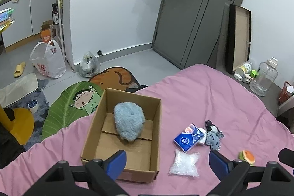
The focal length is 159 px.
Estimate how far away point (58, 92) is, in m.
1.02
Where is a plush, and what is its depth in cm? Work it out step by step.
Location: (129, 121)
Edges: (126, 102), (133, 141)
Apparent span = sqrt((133 - 126)^2 + (141 - 102)^2) = 40 px
Real span ≈ 10.0 cm
Distance = focal length * real span / apparent span = 159 * 10.0 / 40 = 39.8 cm
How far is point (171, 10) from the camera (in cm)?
131.1
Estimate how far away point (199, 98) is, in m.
0.59
